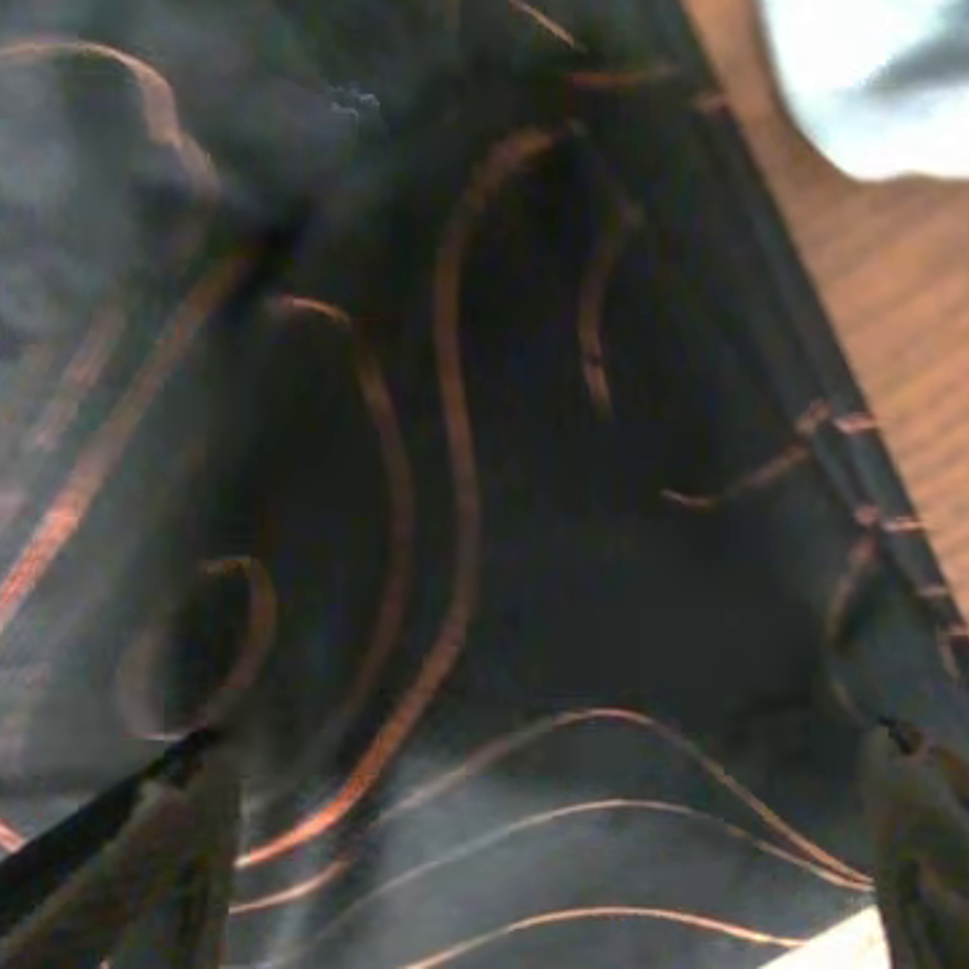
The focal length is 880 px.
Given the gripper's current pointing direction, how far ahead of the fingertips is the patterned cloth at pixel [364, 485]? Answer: approx. 3.7 centimetres
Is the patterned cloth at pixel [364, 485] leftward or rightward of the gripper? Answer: left
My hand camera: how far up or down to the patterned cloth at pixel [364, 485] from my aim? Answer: 2.0 centimetres up
